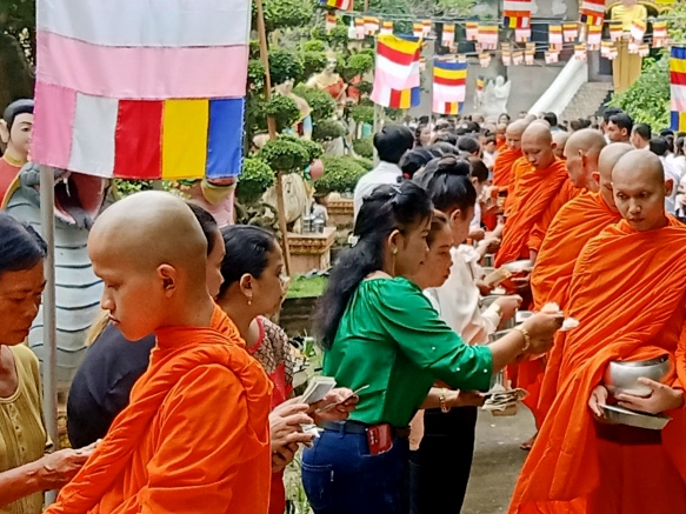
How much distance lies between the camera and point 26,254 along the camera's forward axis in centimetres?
295

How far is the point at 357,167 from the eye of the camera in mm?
18853

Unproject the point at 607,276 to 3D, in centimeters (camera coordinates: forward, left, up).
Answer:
(493, -92, -7)

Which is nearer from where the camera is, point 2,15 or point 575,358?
point 575,358

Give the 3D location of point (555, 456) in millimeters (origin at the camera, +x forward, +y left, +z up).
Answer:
(4773, -722, -680)

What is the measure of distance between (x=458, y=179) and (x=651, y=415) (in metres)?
0.98

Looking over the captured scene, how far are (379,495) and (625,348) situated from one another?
1.26 meters

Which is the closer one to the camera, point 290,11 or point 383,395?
point 383,395

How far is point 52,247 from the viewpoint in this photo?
3975 mm

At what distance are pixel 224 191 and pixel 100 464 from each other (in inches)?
204

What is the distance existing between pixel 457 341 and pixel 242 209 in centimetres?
818

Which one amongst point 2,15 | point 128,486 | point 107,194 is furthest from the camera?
point 2,15

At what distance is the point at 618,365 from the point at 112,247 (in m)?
2.47

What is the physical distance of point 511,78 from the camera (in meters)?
45.0

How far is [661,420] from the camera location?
4502 mm

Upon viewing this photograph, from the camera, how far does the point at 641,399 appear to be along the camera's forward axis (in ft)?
14.7

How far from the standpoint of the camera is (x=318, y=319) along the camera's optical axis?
13.3 feet

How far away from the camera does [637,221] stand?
489 centimetres

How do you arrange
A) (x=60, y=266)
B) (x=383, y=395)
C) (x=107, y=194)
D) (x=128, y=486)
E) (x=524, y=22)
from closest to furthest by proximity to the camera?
(x=128, y=486), (x=383, y=395), (x=60, y=266), (x=107, y=194), (x=524, y=22)

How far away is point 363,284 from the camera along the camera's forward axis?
3899 millimetres

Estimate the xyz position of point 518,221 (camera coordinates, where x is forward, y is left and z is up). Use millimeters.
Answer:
(8127, -1012, 204)

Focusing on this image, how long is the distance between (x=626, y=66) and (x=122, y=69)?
38072 mm
